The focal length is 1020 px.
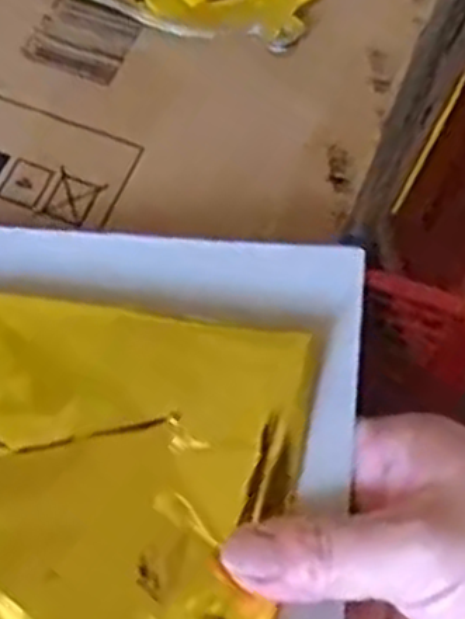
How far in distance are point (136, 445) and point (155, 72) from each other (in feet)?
0.53

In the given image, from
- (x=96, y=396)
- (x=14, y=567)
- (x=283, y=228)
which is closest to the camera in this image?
(x=14, y=567)

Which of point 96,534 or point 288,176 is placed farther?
point 288,176

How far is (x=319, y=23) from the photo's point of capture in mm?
414

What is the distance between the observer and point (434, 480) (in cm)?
29.3

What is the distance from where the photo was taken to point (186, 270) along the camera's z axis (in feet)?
1.08

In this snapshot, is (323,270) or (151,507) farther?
(323,270)

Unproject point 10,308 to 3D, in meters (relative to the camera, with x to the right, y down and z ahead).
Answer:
(-0.071, 0.000, 0.325)

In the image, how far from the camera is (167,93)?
392 mm

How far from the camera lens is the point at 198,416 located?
12.17 inches

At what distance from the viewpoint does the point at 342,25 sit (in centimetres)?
41.6

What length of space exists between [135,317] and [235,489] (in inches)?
2.42

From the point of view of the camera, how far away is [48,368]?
31.5 cm

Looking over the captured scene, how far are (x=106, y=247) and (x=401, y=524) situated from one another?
0.13 meters

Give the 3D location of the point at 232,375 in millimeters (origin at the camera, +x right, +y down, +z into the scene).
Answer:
(0, 20, 313)

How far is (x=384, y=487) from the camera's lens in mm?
300

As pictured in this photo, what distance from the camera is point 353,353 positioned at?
320 millimetres

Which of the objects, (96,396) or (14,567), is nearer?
(14,567)

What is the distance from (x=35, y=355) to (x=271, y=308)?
0.07 meters

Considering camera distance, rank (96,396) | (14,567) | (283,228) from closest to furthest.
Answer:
(14,567)
(96,396)
(283,228)

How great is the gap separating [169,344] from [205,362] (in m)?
0.01

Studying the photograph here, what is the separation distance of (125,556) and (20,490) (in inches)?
1.43

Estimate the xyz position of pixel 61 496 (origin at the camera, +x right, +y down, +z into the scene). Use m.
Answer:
(-0.050, 0.054, 0.297)
